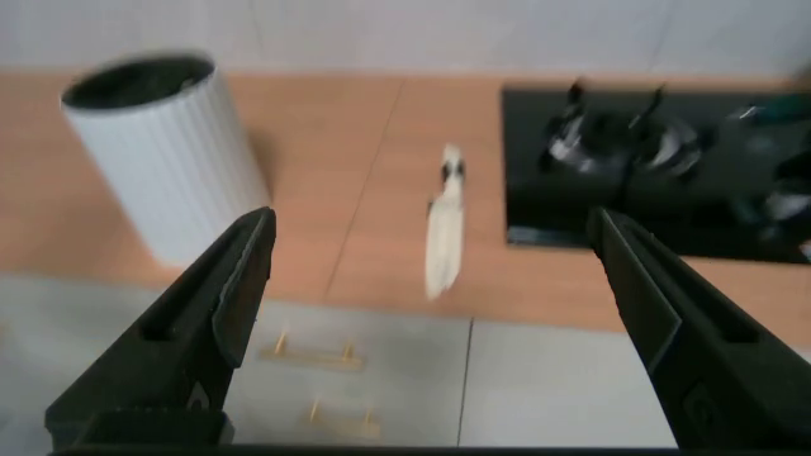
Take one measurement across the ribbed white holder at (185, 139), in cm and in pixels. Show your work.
Real size ≈ 14.4 cm
Endpoints: (111, 186), (233, 110)
Apparent size = √((233 − 111)² + (186 − 110)²) = 144 px
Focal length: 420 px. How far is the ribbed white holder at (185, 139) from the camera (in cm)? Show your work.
Distance = focal length × real size / apparent size = 420 × 14.4 / 144 = 42.0 cm
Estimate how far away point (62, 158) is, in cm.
65.4
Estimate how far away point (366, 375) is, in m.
0.408
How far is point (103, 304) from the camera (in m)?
0.455
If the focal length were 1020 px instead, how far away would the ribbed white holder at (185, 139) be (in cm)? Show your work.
Distance = focal length × real size / apparent size = 1020 × 14.4 / 144 = 102.0 cm
